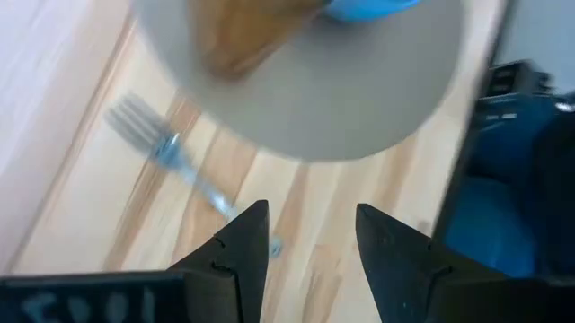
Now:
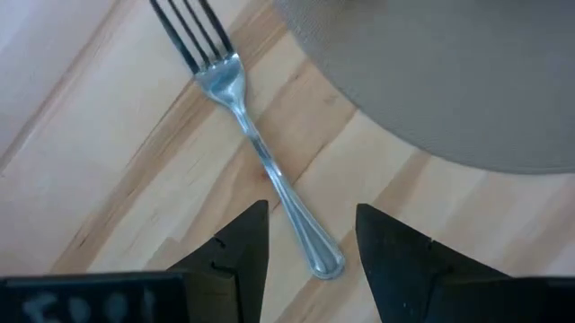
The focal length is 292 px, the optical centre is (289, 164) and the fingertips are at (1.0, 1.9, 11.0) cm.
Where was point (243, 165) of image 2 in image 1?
[197, 204]
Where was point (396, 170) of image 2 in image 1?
[290, 184]
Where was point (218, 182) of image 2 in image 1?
[183, 222]
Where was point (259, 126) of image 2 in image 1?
[201, 174]
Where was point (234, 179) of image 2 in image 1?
[194, 217]
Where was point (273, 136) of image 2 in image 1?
[212, 178]
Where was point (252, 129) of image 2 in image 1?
[197, 177]
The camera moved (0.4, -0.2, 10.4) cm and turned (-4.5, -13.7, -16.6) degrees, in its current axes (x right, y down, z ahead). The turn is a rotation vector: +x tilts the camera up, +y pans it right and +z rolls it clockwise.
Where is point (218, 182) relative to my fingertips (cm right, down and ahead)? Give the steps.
Match in image 1: (183, 222)
Lens distortion: small
Corrected for the turn = (183, 222) rotated by (4.5, 13.7, 16.6) degrees = (249, 175)
Disparity in x = 249 - 218 = 31 px
Pixels from centre = 249 - 289 = -40 px
Depth = (focal length · move right - pixels from centre · move ahead) / disparity = (292 · 0.4 - (-40) · 10.4) / 31 = (116.8 - (-416)) / 31 = 532.8 / 31 = 17.2 cm
Right of the camera = (x - centre x) · depth / focal length = (218 - 289) · 17.2 / 292 = -4.2 cm
Down from the camera = (y - centre y) · depth / focal length = (182 - 164) · 17.2 / 292 = 1.1 cm
Offset = (right, down, depth) - fingertips = (-4.2, 1.1, 17.2) - (1.0, 1.9, 11.0) = (-5.2, -0.8, 6.2) cm
Between the fingers? no
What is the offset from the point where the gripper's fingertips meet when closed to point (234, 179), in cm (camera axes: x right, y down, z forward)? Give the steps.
Match in image 1: (194, 217)
Lens distortion: small
Corrected for the turn = (194, 217) rotated by (4.5, 13.7, 16.6) degrees = (259, 174)
Disparity in x = 259 - 234 = 25 px
Pixels from centre = 259 - 289 = -30 px
Depth = (focal length · move right - pixels from centre · move ahead) / disparity = (292 · 0.4 - (-30) · 10.4) / 25 = (116.8 - (-312)) / 25 = 428.8 / 25 = 17.2 cm
Right of the camera = (x - centre x) · depth / focal length = (234 - 289) · 17.2 / 292 = -3.2 cm
Down from the camera = (y - centre y) · depth / focal length = (179 - 164) · 17.2 / 292 = 0.9 cm
Offset = (right, down, depth) - fingertips = (-3.2, 0.9, 17.2) - (1.0, 1.9, 11.0) = (-4.2, -1.0, 6.2) cm
Between the fingers? no
